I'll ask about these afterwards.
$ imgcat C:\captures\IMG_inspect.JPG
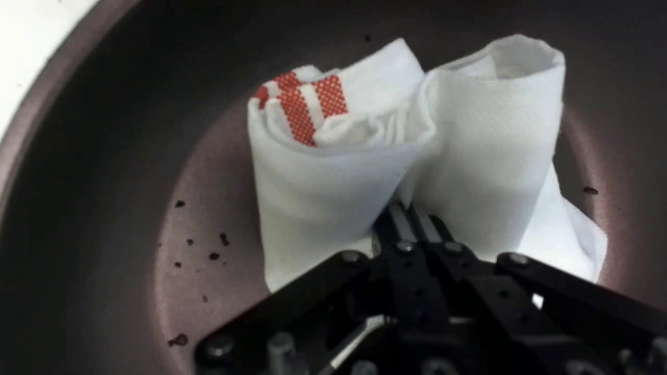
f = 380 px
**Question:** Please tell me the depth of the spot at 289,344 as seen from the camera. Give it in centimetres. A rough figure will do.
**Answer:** 9 cm

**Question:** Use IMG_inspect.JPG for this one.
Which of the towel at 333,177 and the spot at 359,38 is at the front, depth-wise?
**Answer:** The towel at 333,177

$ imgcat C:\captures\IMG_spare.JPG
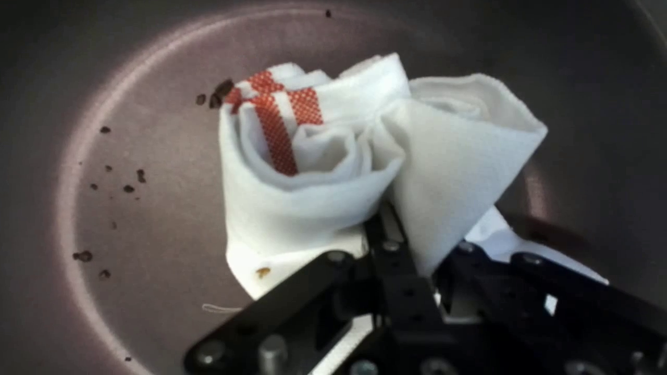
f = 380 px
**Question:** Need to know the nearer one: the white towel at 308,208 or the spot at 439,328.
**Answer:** The spot at 439,328

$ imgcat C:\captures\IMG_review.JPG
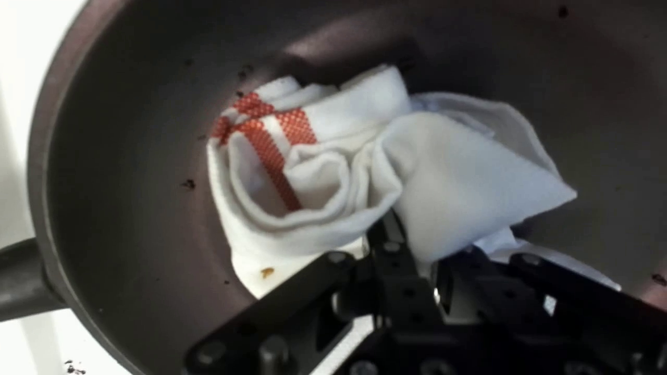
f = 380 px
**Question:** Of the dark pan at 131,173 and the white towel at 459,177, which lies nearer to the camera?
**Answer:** The white towel

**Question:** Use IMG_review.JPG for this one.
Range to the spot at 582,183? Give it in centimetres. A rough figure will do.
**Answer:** 18 cm

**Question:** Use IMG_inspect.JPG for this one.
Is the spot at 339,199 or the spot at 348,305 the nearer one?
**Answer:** The spot at 348,305

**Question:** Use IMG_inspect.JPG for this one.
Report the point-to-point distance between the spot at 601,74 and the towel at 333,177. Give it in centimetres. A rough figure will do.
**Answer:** 13 cm

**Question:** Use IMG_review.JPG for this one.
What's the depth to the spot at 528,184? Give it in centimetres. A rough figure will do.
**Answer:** 14 cm

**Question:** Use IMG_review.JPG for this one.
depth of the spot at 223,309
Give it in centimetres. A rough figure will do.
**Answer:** 23 cm

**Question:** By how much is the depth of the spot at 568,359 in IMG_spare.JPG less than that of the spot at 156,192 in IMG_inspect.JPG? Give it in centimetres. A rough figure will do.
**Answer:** 9 cm

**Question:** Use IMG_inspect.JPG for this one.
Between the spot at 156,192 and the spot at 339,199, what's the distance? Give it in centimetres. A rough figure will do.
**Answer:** 8 cm

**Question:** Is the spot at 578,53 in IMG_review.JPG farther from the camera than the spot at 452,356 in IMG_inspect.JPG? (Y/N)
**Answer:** Y

